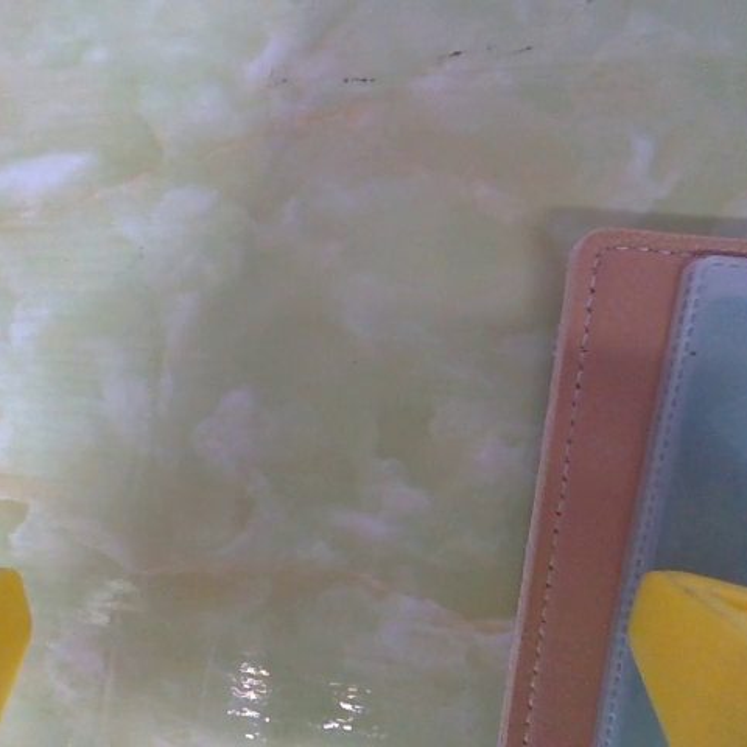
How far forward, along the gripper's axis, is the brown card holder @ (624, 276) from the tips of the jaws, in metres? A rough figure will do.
about 0.02 metres
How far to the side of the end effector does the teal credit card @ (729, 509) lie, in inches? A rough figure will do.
right by 2 inches
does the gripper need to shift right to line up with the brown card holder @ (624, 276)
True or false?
true
